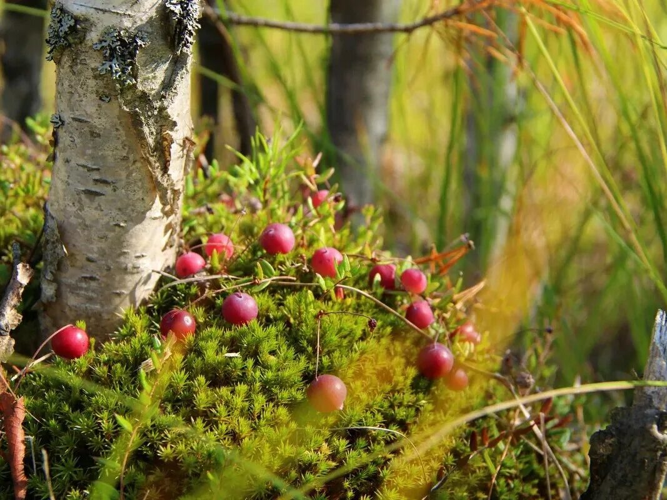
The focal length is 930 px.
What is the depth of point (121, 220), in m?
0.33
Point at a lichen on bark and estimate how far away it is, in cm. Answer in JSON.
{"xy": [120, 54], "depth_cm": 30.3}
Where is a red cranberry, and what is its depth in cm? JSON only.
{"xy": [327, 393], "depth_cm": 30.7}
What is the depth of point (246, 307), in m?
0.32
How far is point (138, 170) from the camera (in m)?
0.32
